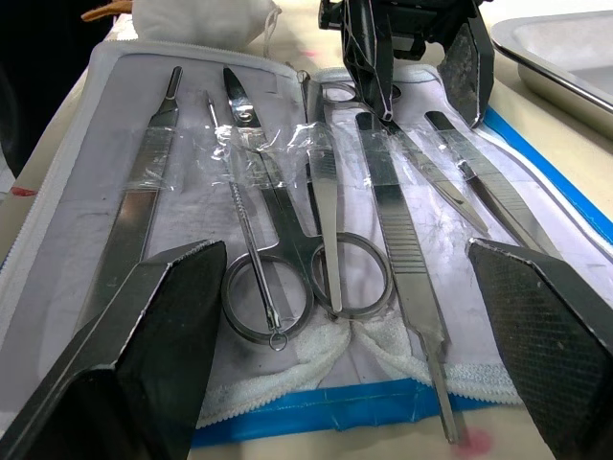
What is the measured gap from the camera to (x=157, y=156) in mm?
129

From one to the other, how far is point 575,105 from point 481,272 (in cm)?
13.4

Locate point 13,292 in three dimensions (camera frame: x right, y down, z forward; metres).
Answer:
(-0.068, 0.015, 0.087)

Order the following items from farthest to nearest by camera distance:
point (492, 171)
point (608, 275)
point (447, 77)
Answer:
point (447, 77) > point (492, 171) > point (608, 275)

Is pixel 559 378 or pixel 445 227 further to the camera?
pixel 445 227

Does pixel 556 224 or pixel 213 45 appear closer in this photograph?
pixel 556 224

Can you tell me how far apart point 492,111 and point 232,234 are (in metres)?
0.142

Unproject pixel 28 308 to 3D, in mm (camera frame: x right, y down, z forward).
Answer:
(-64, 19, 85)

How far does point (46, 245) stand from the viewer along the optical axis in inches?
3.85

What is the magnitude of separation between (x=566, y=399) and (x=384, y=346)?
0.127 ft

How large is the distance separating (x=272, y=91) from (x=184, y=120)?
0.153 ft

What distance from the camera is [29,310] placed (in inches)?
3.36

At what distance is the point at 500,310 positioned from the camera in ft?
0.275

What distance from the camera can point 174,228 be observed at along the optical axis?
0.364ft

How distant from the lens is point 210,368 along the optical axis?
0.277 ft

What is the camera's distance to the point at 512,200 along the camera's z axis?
131 mm

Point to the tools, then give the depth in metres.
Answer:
(322, 202), 0.121 metres

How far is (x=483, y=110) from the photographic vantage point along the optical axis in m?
0.163
